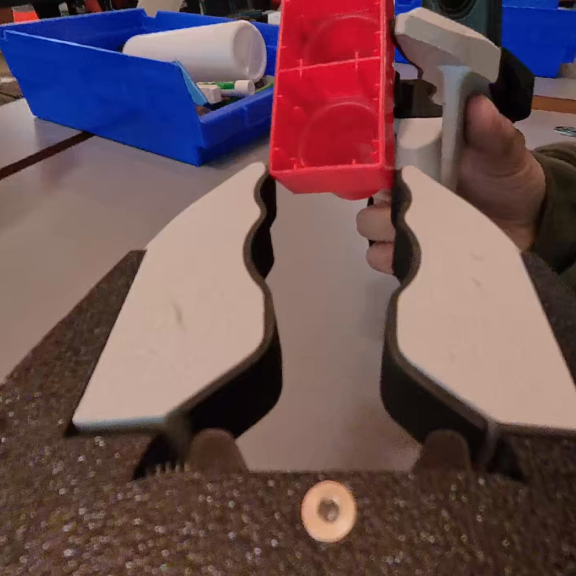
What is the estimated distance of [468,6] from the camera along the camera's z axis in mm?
217

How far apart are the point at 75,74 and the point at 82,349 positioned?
18.26 inches

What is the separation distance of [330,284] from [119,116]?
0.996 ft

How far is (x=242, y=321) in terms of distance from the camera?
0.263ft

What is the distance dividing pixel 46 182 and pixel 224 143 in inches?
6.40

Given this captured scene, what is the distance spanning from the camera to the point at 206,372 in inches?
2.89

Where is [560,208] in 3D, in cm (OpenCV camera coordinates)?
(15.5, -4.6, 23.5)

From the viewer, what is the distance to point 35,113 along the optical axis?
53.4cm

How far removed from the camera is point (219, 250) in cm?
9.4

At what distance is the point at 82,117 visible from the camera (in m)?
0.482

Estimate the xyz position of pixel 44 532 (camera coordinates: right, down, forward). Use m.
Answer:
(-0.027, 0.026, 0.060)

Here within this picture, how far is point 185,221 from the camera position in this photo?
103 millimetres

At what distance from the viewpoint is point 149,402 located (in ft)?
0.231

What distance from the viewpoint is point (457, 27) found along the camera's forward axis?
12.9 cm

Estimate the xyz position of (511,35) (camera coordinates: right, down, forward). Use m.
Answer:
(0.352, -0.398, 0.608)
